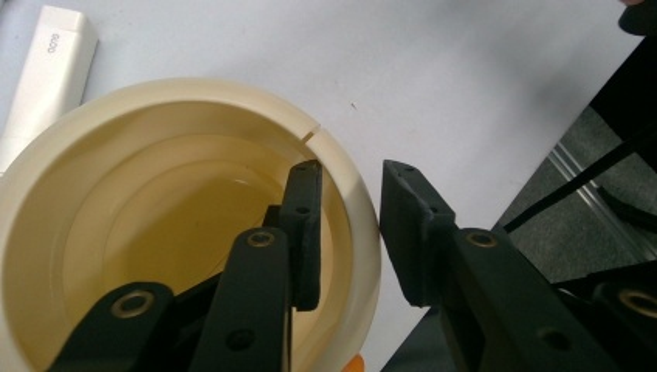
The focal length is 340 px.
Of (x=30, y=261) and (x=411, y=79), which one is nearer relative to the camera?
(x=30, y=261)

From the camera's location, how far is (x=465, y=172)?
22.9 centimetres

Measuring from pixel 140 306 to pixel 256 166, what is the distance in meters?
0.111

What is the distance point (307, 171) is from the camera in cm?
10.7

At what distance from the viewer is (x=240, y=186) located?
0.563 feet

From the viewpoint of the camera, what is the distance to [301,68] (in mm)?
212

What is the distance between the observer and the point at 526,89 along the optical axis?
26.0cm

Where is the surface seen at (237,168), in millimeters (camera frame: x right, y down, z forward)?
(-45, -9, 168)

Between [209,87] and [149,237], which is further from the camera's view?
[149,237]

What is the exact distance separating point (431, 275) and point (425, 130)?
0.163 m

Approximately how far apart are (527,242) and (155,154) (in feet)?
4.514

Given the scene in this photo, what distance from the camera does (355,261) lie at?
104 millimetres

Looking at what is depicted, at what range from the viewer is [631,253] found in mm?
1360

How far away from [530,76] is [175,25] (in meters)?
0.259

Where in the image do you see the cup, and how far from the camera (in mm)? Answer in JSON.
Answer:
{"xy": [157, 163], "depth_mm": 151}

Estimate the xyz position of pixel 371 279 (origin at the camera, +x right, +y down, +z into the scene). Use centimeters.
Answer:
(1.3, 2.9, 10.6)

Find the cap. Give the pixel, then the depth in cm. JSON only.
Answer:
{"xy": [48, 79], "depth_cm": 15.4}

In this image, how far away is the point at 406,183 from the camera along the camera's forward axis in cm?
9.4

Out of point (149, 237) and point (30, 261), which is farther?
point (149, 237)
